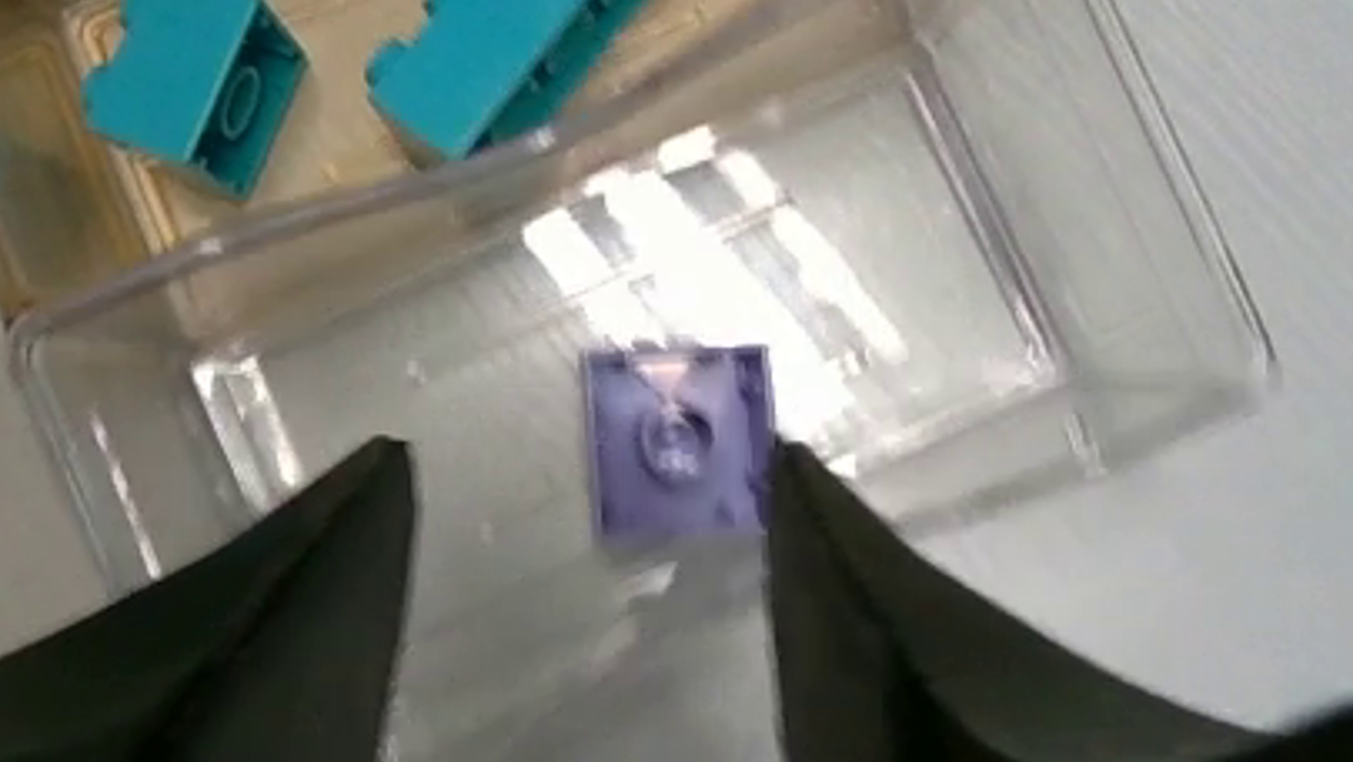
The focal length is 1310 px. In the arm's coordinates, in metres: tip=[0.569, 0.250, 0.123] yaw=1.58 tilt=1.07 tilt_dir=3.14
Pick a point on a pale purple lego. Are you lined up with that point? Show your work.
Pale purple lego: at (683, 416)
Going straight down, the gripper lands at: (596, 506)
Error right in the picture ≈ 0.015 m
Error up in the picture ≈ 0.015 m
Picture right, in the arm's axes = (cos(yaw), sin(yaw)) = (cos(1.58), sin(1.58)) = (-0.009, 1.000)
Picture up, in the arm's axes = (-sin(yaw), cos(yaw)) = (-1.000, -0.009)
Move = error right · picture right + error up · picture up = 0.015 · (-0.009, 1.000) + 0.015 · (-1.000, -0.009) = (-0.015, 0.015) m
New position = tip + move = (0.569, 0.250) + (-0.015, 0.015) = (0.554, 0.265) m
Distance to move = √((-0.015)² + 0.015²) = 0.021 m
Lined up (within 0.02 m)? 0.021 ≥ 0.02, so no
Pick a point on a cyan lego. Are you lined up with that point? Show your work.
Cyan lego: at (208, 71)
Going straight down, the gripper lands at: (596, 506)
Error right in the picture ≈ -0.065 m
Error up in the picture ≈ 0.071 m
Picture right, in the arm's axes = (cos(yaw), sin(yaw)) = (cos(1.58), sin(1.58)) = (-0.009, 1.000)
Picture up, in the arm's axes = (-sin(yaw), cos(yaw)) = (-1.000, -0.009)
Move = error right · picture right + error up · picture up = -0.065 · (-0.009, 1.000) + 0.071 · (-1.000, -0.009) = (-0.070, -0.066) m
New position = tip + move = (0.569, 0.250) + (-0.070, -0.066) = (0.499, 0.184) m
Distance to move = √((-0.070)² + (-0.066)²) = 0.096 m
Lined up (within 0.02 m)? 0.096 ≥ 0.02, so no
